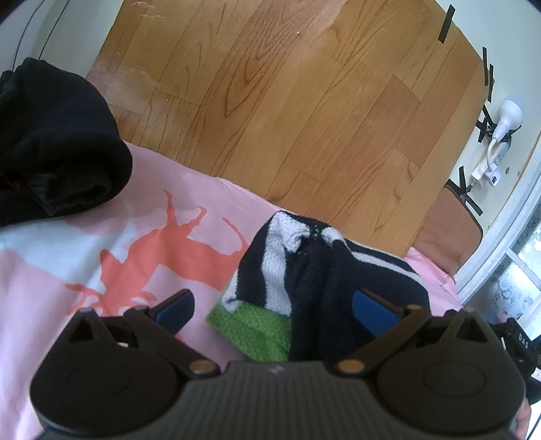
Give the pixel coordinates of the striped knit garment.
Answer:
(304, 267)

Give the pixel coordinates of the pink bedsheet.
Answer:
[51, 288]

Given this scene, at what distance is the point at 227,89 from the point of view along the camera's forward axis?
36.4 cm

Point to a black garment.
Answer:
[57, 146]

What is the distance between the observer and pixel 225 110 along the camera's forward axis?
382mm

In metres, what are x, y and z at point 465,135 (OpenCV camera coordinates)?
(0.455, -0.234, 0.447)

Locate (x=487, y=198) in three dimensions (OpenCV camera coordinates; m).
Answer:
(0.639, -0.102, 0.558)

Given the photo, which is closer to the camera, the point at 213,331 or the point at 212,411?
the point at 212,411

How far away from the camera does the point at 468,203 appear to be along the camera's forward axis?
1.820 ft

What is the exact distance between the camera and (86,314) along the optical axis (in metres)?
0.071

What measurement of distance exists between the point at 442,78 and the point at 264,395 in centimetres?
60.5

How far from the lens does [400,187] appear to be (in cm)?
49.8

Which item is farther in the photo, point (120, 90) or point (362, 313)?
point (120, 90)

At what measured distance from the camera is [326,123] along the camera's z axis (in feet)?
1.352

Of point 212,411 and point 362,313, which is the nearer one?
point 212,411

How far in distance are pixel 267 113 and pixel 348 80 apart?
0.159 m

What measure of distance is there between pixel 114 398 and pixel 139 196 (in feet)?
0.824

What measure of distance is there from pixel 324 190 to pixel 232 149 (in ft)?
0.632

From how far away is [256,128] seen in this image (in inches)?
15.92

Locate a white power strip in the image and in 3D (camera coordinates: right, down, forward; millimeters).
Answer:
[484,169], at (533, -162, 463)

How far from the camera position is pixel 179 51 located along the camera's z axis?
12.29 inches
